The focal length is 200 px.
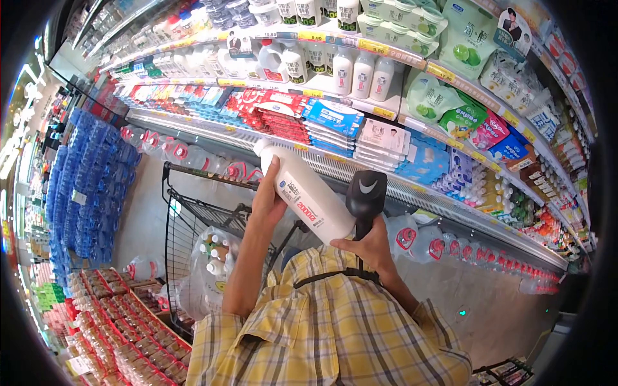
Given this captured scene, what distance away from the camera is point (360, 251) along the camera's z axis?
0.33 m

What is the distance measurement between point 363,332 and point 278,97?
90.9cm

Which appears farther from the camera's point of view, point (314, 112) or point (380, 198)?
point (314, 112)

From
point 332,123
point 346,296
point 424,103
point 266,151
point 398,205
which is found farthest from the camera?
point 398,205

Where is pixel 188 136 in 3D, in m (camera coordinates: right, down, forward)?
(-0.944, -0.420, 1.399)

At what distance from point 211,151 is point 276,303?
1.45 m

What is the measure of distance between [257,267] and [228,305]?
113mm

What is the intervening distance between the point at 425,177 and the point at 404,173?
0.12 metres

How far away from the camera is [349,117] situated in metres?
0.78

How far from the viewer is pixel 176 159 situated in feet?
4.02

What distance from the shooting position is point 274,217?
0.37 m

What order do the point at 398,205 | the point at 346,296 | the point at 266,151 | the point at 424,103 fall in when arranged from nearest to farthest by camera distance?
the point at 346,296, the point at 266,151, the point at 424,103, the point at 398,205

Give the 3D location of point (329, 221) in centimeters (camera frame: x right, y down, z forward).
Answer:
(4.9, 6.2, 35.2)

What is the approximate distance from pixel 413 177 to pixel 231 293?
1002mm

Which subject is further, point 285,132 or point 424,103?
point 285,132

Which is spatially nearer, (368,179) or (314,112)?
(368,179)

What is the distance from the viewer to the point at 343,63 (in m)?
0.58

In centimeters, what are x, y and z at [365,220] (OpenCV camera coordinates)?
(11.0, 5.8, 33.3)

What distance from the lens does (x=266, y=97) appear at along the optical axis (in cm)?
84.9

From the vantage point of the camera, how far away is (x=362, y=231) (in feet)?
1.13

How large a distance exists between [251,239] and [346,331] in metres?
0.24

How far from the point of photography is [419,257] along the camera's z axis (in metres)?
1.02

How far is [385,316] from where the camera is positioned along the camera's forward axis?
249mm
